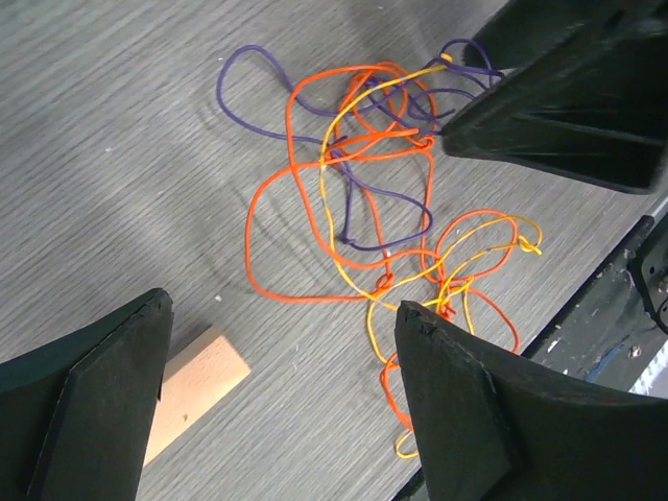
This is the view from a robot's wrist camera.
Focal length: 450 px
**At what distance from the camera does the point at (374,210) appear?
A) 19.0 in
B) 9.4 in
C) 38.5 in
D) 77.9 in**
B

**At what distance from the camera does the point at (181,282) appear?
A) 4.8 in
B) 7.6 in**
B

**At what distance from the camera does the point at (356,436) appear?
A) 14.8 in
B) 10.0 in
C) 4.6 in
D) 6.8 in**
B

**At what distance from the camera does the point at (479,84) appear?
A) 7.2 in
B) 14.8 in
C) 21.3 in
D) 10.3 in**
D

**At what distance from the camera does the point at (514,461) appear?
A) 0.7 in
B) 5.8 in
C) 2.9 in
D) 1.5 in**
C

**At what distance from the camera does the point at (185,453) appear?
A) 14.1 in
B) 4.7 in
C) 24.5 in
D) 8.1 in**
D

